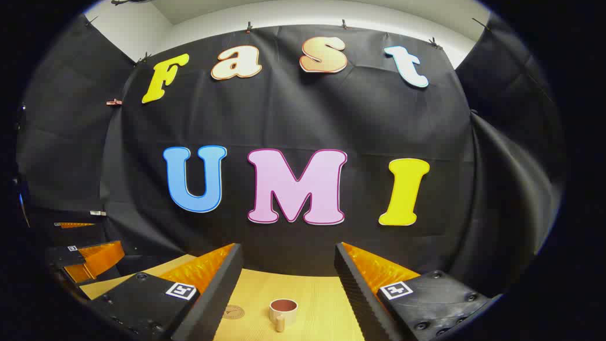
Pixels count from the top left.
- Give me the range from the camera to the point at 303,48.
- 68.5 centimetres.
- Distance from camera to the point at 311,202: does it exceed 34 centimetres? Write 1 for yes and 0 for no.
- 1
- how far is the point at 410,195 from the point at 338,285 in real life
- 50.7 centimetres.
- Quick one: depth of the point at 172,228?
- 70.0 centimetres.
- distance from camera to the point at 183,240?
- 72.0 centimetres.
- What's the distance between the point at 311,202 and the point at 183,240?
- 66.5 centimetres.
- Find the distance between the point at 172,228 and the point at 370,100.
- 109.9 centimetres.
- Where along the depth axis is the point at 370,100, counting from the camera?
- 66.3 centimetres.
